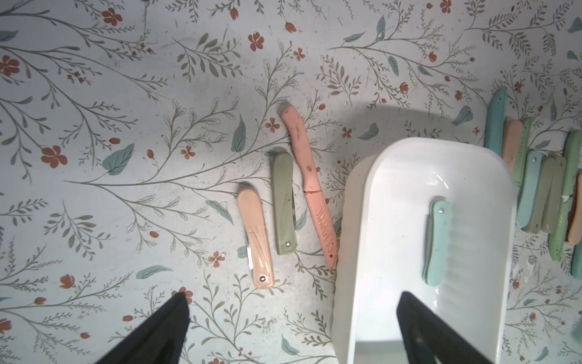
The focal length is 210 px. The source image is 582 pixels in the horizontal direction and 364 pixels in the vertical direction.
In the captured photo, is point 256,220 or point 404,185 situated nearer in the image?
point 256,220

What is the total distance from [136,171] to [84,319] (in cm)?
13.6

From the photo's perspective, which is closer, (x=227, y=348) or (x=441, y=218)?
(x=227, y=348)

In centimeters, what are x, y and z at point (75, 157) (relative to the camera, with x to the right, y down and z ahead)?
(-19.3, -2.1, 19.2)

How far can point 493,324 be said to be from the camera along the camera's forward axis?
0.706 feet

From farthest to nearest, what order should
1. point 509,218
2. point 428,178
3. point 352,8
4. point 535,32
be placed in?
point 535,32 > point 428,178 > point 352,8 > point 509,218

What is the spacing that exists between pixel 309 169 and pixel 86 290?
23.5 centimetres

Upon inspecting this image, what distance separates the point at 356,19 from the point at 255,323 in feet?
1.08

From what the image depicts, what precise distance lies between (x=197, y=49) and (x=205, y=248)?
184mm

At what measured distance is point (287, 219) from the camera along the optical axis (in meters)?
0.22

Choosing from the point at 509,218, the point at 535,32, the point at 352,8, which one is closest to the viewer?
the point at 509,218

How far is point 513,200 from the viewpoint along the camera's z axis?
0.21 m

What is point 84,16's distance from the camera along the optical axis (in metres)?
0.19

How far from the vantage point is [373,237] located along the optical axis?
0.25m

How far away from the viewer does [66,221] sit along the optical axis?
19.3cm

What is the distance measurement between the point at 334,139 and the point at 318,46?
0.09 meters

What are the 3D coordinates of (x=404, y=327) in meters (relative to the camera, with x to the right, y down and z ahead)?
(0.047, 0.057, 0.089)

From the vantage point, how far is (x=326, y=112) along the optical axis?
23.6cm

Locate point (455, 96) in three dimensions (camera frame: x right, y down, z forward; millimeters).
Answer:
(206, -101, 267)

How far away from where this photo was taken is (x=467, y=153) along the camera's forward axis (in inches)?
7.82

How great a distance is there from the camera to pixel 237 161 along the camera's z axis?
0.722 ft

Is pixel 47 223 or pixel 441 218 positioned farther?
pixel 441 218

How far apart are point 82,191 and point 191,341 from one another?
0.17 m
